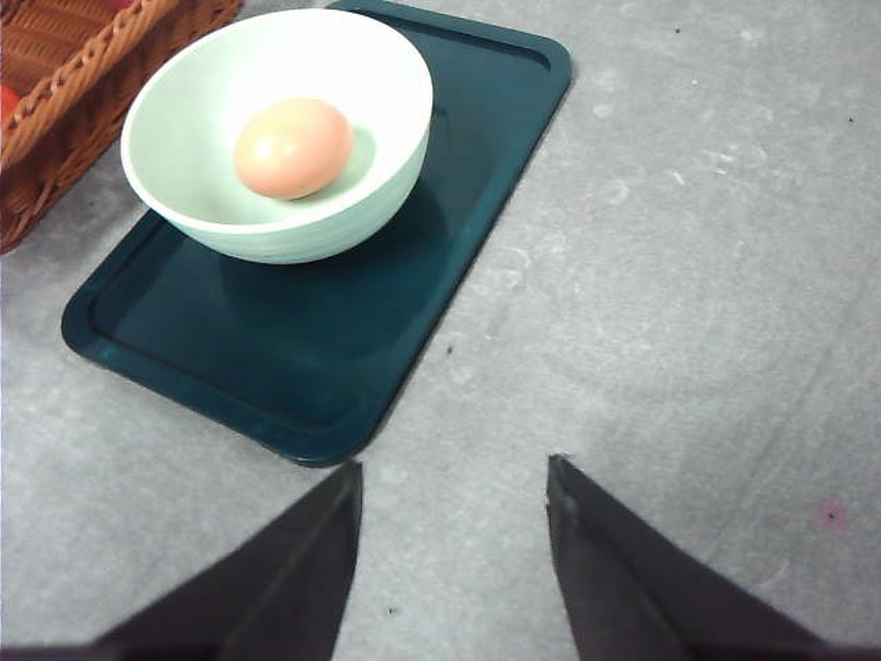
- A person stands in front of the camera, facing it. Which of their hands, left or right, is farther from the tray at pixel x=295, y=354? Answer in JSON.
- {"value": "left"}
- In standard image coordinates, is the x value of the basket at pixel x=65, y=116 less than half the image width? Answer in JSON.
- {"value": "yes"}
